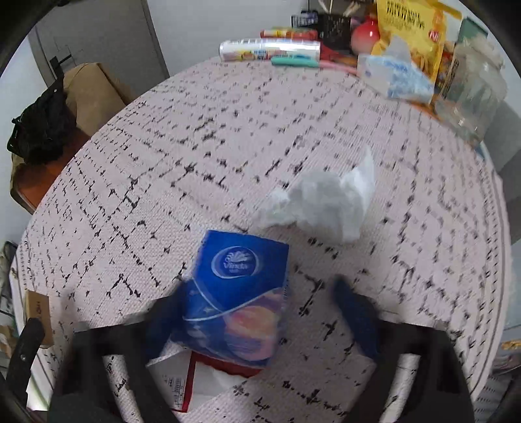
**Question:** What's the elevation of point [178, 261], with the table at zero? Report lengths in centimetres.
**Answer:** It's 0.0 cm up.

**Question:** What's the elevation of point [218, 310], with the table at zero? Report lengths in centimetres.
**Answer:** Its height is 2.2 cm.

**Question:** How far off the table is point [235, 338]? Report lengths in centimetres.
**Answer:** Its height is 2.0 cm.

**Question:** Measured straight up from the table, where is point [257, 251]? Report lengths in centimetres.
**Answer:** Its height is 1.9 cm.

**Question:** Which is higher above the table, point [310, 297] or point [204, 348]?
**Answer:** Point [204, 348] is higher.

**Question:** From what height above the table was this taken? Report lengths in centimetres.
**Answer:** It's 12.7 cm up.

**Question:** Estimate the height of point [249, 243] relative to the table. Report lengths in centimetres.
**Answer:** It's 1.9 cm up.

